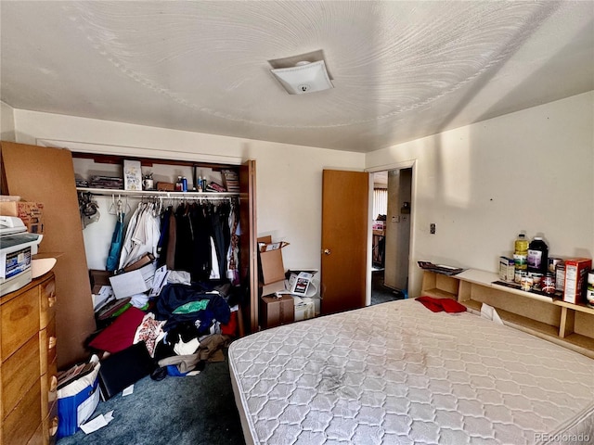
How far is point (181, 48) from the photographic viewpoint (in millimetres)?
1150

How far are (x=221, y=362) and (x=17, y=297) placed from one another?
159 cm

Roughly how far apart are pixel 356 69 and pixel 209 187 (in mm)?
2071

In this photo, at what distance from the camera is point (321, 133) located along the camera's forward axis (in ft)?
8.31

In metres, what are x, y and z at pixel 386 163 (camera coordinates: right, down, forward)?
(1.16, -0.76, 3.07)

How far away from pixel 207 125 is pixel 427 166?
2.30 m

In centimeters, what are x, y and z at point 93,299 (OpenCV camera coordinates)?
(-202, 77, 236)

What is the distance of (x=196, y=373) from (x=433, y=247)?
261 centimetres

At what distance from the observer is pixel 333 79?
143cm

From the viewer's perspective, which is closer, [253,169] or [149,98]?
[149,98]

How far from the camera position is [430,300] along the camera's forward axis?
2139 mm

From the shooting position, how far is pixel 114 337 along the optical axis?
200 cm

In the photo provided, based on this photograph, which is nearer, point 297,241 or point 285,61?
point 285,61

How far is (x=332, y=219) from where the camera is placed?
3168 millimetres

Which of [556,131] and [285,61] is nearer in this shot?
[285,61]

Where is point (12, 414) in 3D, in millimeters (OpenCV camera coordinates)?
(-1288, 872, 1077)

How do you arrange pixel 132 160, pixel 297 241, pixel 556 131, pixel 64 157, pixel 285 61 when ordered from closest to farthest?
pixel 285 61 < pixel 556 131 < pixel 64 157 < pixel 132 160 < pixel 297 241

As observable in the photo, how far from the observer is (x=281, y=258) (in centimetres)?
279

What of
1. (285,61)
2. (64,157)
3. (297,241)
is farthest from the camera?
(297,241)

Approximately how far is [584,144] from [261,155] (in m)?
2.65

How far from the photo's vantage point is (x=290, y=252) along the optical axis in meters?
3.10

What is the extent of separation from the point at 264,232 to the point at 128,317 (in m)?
1.56

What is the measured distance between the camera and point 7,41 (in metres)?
1.10
